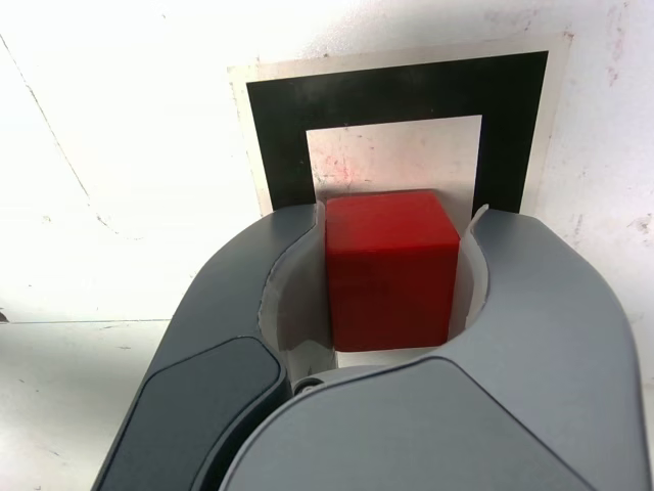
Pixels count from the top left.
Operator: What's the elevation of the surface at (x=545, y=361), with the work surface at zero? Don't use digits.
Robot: Ninety-seven millimetres
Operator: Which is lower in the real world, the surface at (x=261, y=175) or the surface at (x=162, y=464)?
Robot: The surface at (x=261, y=175)
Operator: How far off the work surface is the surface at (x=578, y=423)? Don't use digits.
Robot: One hundred eight millimetres
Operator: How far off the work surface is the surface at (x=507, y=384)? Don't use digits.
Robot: One hundred two millimetres
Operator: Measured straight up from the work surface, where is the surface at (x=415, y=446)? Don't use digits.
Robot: One hundred twelve millimetres
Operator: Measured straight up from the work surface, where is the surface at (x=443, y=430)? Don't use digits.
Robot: One hundred nine millimetres
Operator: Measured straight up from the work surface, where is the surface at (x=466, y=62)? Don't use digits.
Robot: Zero millimetres
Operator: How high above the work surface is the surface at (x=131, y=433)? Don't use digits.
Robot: One hundred nine millimetres
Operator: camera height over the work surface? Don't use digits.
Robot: One hundred forty millimetres
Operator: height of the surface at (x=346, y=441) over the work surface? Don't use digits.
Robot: One hundred eleven millimetres
